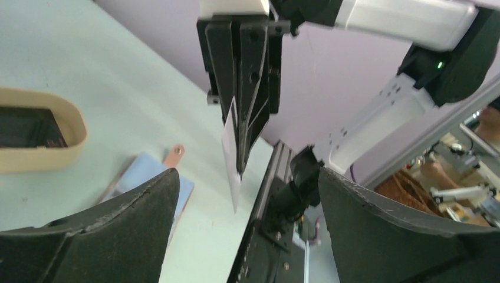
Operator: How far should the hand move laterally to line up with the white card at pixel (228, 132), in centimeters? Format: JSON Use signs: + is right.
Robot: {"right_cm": -1.8}
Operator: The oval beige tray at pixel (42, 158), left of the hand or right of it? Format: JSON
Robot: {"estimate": "left"}
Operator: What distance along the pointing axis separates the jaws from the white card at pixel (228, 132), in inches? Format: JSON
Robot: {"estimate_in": 2.4}
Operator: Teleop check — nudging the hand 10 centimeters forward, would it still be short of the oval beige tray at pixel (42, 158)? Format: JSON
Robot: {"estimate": false}
